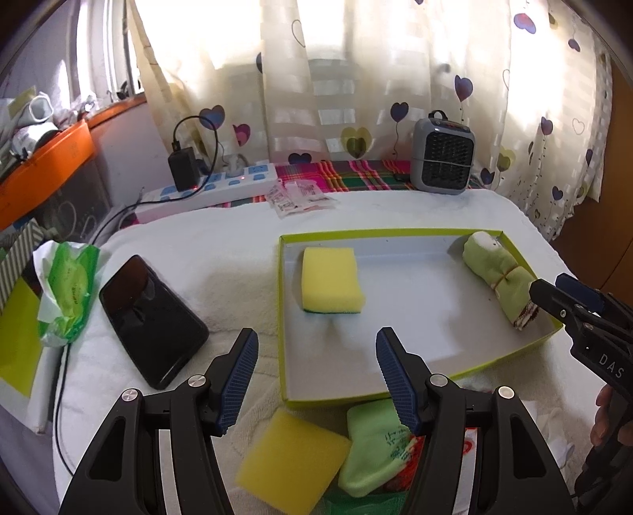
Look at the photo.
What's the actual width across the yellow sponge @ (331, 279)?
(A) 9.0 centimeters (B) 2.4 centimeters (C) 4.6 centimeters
(C)
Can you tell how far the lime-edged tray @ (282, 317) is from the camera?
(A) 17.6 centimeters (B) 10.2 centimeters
(A)
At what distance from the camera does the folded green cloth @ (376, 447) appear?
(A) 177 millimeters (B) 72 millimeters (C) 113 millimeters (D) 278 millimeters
(C)
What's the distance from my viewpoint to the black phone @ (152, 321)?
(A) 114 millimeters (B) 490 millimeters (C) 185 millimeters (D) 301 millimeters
(C)
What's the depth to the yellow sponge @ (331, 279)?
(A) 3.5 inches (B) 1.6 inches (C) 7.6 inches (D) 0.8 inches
(C)
